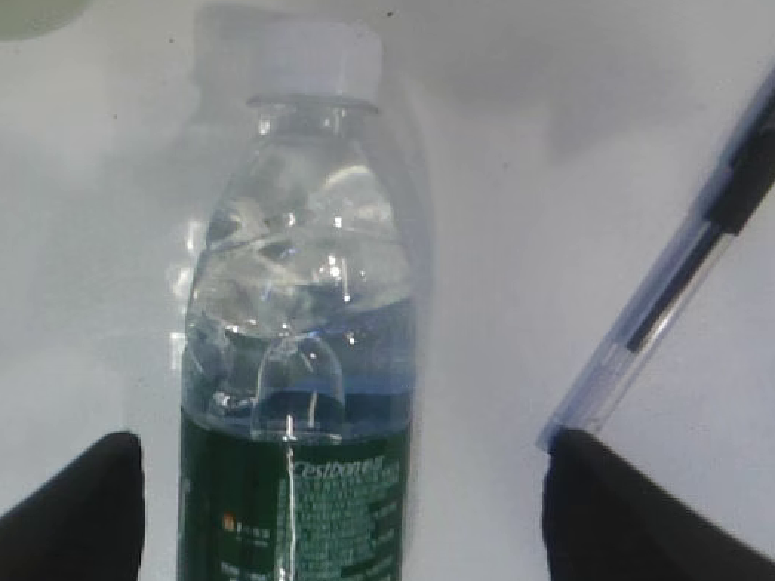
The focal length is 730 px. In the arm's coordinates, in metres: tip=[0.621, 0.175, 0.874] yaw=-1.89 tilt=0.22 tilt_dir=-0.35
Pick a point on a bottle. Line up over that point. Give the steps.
Bottle: pixel (298, 406)
Where the gripper would land: (340, 404)
Error right in the picture ≈ -0.010 m
Error up in the picture ≈ 0.000 m
Picture right, in the arm's axes = (cos(yaw), sin(yaw)) = (cos(-1.89), sin(-1.89)) = (-0.314, -0.949)
Picture up, in the arm's axes = (-sin(yaw), cos(yaw)) = (0.949, -0.314)
Move = error right × picture right + error up × picture up = -0.010 × (-0.314, -0.949) + 0.000 × (0.949, -0.314) = (0.003, 0.009) m
New position = tip + move = (0.621, 0.175) + (0.003, 0.009) = (0.624, 0.184) m
Distance to move = √(0.003² + 0.009²) = 0.009 m
Already lined up (within 0.02 m)? 0.009 < 0.02, so yes
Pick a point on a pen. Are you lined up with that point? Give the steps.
Pen: pixel (686, 271)
Where the gripper would land: (340, 404)
Error right in the picture ≈ 0.101 m
Error up in the picture ≈ 0.023 m
Picture right, in the arm's axes = (cos(yaw), sin(yaw)) = (cos(-1.89), sin(-1.89)) = (-0.314, -0.949)
Picture up, in the arm's axes = (-sin(yaw), cos(yaw)) = (0.949, -0.314)
Move = error right × picture right + error up × picture up = 0.101 × (-0.314, -0.949) + 0.023 × (0.949, -0.314) = (-0.010, -0.103) m
New position = tip + move = (0.621, 0.175) + (-0.010, -0.103) = (0.611, 0.072) m
Distance to move = √((-0.010)² + (-0.103)²) = 0.103 m
Lined up (within 0.02 m)? 0.103 ≥ 0.02, so no
